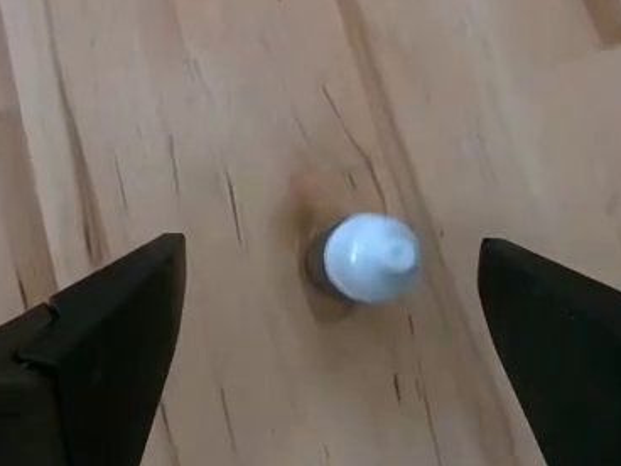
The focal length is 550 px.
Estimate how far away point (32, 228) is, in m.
0.133
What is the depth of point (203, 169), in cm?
14.1
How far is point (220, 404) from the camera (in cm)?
13.1
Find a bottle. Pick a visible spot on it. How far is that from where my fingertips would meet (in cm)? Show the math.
Where the fingertips would meet: at (345, 265), depth ≈ 11.0 cm
Bottle: at (363, 257), depth ≈ 10.0 cm
Forward = object depth - fingertip depth = 10.0 - 11.0 = -1.0 cm
Right of the fingertips ≈ 0.3 cm
Down from the fingertips ≈ -0.3 cm
Straight-line distance = √(forward² + right² + down²) = √((-1.0)² + 0.3² + (-0.3)²) = 1.1 cm
